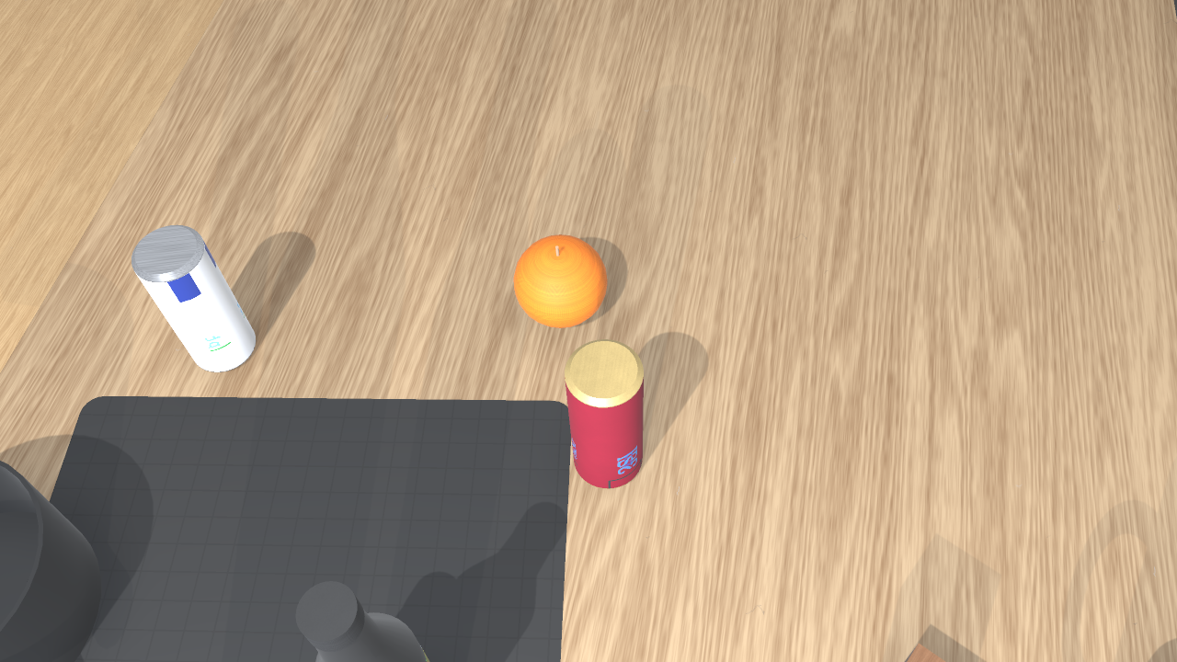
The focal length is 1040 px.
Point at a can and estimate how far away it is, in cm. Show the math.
Position in the image: (194, 297)
Edges: (165, 318), (224, 279)
Apparent span = √((224 - 165)² + (318 - 279)²) = 71 px
Physical span ≈ 5.2 cm
Depth = focal length × physical span / apparent span = 1040 × 5.2 / 71 = 76.2 cm
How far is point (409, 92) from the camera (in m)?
1.033
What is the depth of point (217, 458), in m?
0.813
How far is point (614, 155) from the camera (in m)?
0.976
